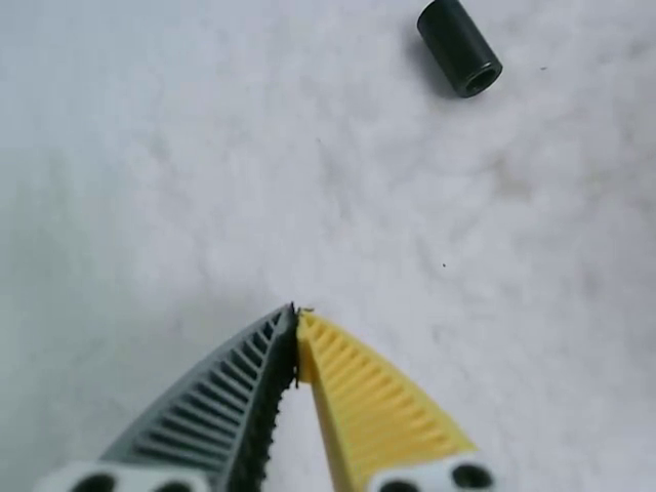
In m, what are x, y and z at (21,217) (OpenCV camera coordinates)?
(-0.125, -0.011, 0.187)

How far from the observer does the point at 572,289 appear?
0.159m

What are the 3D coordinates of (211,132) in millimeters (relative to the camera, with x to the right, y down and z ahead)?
(-48, -46, 189)

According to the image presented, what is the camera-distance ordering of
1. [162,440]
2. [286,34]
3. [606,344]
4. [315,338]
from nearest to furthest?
[162,440] < [315,338] < [606,344] < [286,34]

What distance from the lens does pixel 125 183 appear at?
7.34 inches

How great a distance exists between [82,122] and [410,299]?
15.5 cm

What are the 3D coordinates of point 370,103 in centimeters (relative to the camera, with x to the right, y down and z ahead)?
(1.6, -5.7, 18.5)

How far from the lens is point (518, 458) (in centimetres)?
14.7

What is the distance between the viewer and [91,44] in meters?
0.207

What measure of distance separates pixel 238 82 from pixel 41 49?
0.315 ft

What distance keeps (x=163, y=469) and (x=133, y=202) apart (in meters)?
0.132

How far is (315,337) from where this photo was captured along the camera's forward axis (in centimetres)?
11.7

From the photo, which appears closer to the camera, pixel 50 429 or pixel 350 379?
pixel 350 379

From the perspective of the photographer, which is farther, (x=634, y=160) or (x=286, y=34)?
(x=286, y=34)

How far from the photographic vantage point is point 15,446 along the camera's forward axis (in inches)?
6.36

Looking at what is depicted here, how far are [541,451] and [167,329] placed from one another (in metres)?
0.132

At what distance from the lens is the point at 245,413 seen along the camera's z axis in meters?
0.089

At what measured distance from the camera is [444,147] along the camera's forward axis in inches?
6.99

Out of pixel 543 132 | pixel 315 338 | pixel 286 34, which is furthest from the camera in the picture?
pixel 286 34

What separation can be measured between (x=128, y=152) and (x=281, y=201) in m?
0.068

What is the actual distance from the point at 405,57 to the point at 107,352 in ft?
0.530

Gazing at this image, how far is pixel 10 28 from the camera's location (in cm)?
21.5
